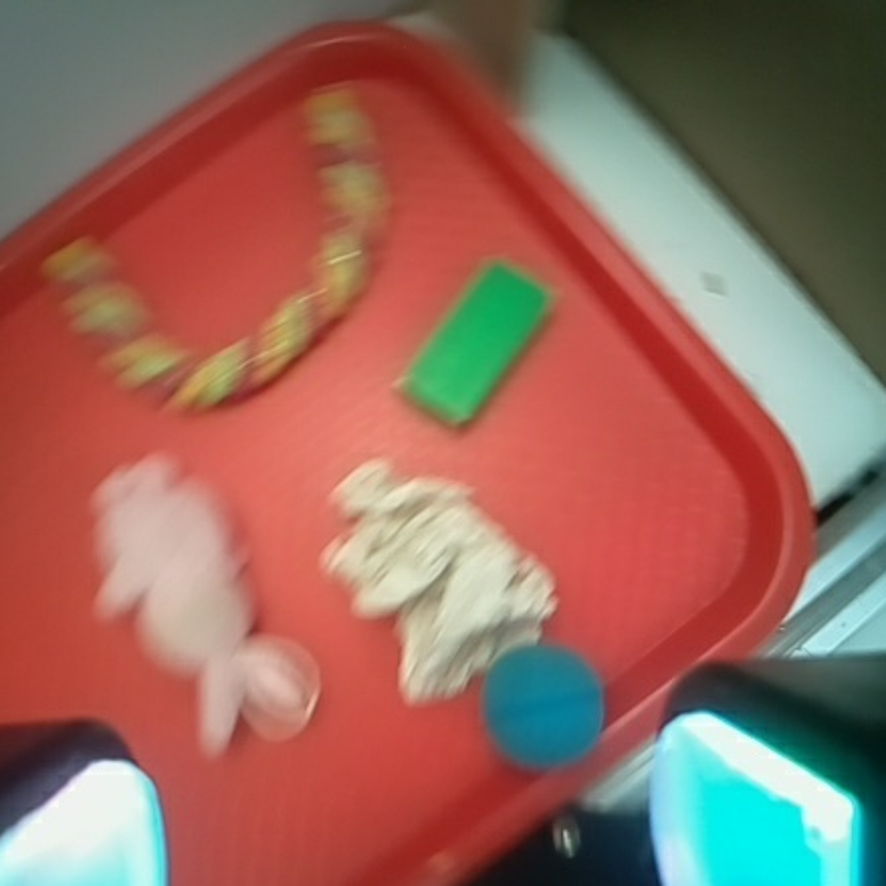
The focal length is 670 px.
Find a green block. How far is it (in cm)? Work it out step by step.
Position in the image: (453, 378)
Endpoints: (429, 410), (525, 278)
Apparent span = sqrt((525 - 429)^2 + (410 - 278)^2) = 163 px
Real span: about 6.2 cm
Depth = focal length * real span / apparent span = 670 * 6.2 / 163 = 25.5 cm
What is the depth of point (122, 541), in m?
0.229
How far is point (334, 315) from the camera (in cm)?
25.7
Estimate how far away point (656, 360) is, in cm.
25.3
